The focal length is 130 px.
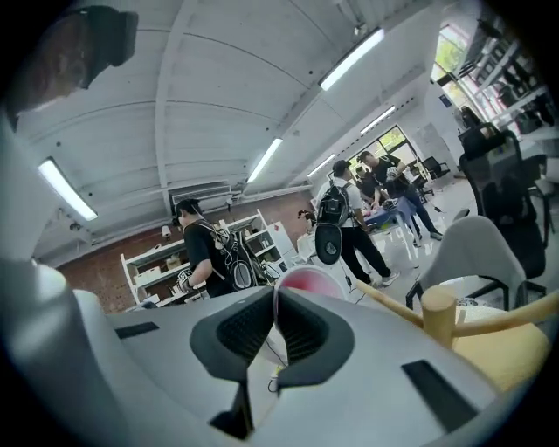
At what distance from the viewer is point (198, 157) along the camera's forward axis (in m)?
2.065

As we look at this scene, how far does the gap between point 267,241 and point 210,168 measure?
89.86 inches

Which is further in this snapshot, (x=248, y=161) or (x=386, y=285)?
(x=248, y=161)

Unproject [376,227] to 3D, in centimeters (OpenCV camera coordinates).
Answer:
(138.7, 7.0, 164.4)

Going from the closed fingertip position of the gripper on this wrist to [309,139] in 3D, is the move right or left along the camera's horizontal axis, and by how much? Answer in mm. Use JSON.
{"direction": "right", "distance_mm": 848}

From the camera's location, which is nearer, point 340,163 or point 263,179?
point 340,163

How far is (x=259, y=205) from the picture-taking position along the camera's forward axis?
15.226ft

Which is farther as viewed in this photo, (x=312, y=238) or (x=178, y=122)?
(x=312, y=238)

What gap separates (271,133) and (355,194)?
2100 mm

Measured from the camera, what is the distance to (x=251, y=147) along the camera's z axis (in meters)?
2.568

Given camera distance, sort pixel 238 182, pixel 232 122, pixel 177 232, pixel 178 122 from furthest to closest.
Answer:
pixel 238 182 → pixel 177 232 → pixel 232 122 → pixel 178 122

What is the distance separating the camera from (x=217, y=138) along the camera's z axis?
1.901 m

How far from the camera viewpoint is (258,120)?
6.371ft

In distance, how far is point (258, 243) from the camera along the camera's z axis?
386.4 centimetres

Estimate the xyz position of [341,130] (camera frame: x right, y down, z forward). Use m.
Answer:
(1.839, -2.713, 3.239)

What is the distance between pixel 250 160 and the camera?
295.8cm

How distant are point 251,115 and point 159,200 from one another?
2604 mm

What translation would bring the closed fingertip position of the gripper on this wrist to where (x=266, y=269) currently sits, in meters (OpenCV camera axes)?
(-0.268, 1.043, 2.890)

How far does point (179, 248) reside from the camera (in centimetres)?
232.3

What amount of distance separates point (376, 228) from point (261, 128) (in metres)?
2.568

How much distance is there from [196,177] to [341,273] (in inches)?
141.76

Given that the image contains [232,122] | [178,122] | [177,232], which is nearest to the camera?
[178,122]

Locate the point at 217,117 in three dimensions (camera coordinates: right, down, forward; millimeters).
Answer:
(-883, -1534, 1536)

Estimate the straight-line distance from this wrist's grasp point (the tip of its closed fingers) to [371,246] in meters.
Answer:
1.697

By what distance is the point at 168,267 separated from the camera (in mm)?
2004

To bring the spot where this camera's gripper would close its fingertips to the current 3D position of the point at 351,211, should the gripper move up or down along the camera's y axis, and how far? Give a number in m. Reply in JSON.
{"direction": "up", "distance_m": 0.171}

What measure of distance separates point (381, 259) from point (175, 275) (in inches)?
132.43
